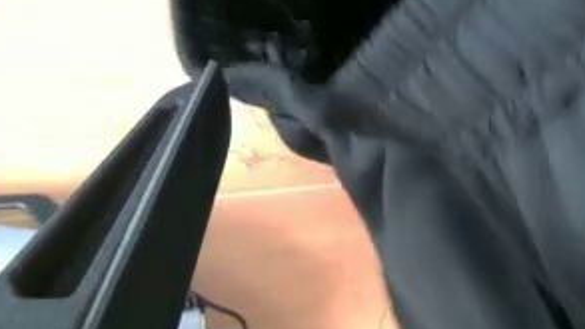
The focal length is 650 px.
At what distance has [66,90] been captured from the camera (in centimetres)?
128.5

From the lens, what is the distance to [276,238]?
121.1 centimetres

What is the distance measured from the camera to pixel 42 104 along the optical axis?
49.90 inches

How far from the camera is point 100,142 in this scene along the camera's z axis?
1.245 meters

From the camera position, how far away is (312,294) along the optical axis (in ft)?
3.834

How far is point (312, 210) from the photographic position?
1239mm

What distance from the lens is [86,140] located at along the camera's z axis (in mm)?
1249

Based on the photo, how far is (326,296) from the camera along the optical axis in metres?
1.168

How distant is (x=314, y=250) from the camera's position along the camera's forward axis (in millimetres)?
1206
